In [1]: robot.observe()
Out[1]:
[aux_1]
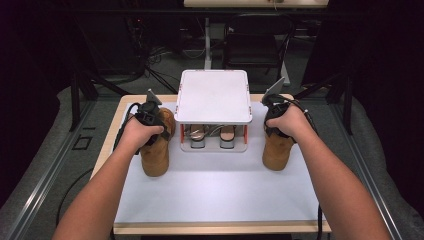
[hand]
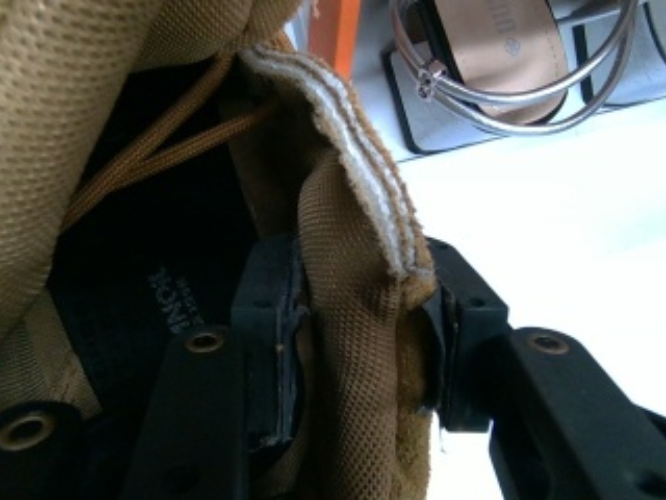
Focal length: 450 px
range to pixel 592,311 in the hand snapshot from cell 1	26.9 centimetres
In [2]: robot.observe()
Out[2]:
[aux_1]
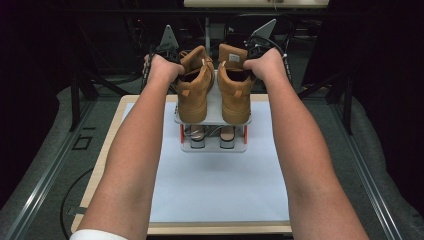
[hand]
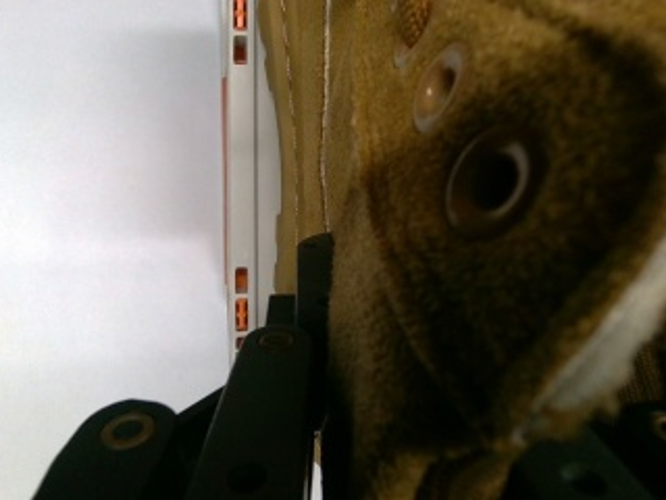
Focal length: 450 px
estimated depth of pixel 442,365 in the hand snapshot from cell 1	8.0 centimetres
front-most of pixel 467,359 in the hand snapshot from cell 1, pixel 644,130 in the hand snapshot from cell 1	pixel 467,359 in the hand snapshot from cell 1
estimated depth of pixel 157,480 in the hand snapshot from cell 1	4.7 centimetres
